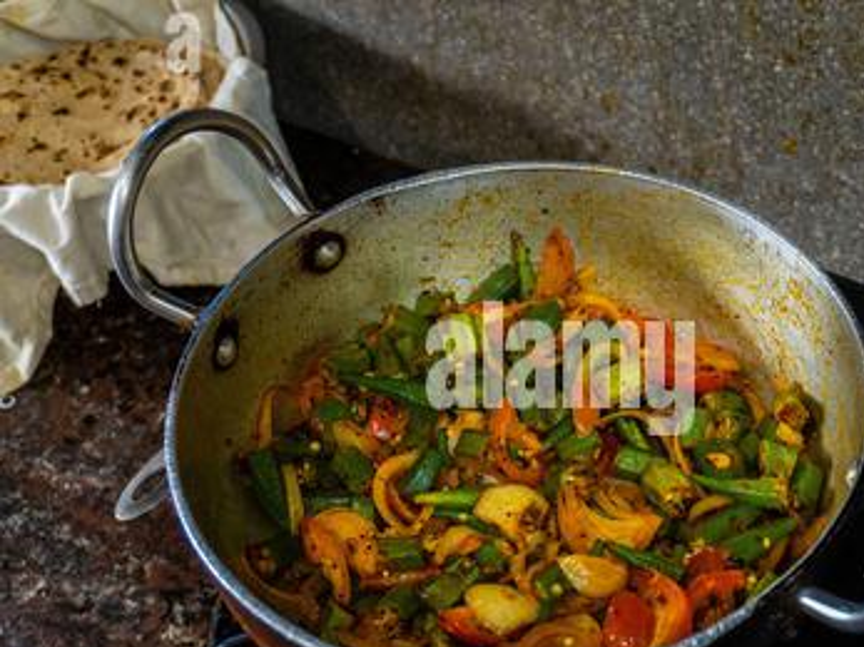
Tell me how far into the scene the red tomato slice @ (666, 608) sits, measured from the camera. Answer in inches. 29.8
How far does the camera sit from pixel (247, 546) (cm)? 81.4
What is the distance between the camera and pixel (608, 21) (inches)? 35.3
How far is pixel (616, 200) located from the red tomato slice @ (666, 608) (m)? 0.201
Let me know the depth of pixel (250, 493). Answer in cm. 82.6
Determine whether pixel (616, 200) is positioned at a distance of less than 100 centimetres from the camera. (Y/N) Y.
